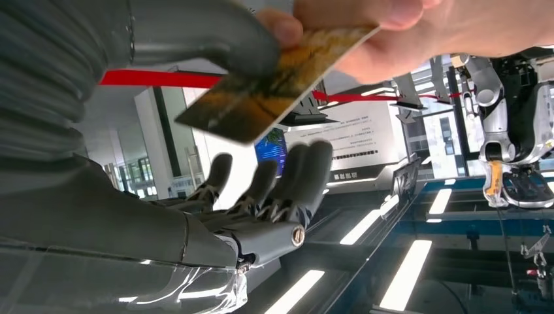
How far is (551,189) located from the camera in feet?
5.17

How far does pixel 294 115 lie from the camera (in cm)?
120.8

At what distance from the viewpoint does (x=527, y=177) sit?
1627 mm

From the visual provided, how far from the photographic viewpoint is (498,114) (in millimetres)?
1417

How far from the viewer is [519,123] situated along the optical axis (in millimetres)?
1476

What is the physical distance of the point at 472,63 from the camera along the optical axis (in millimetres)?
1477
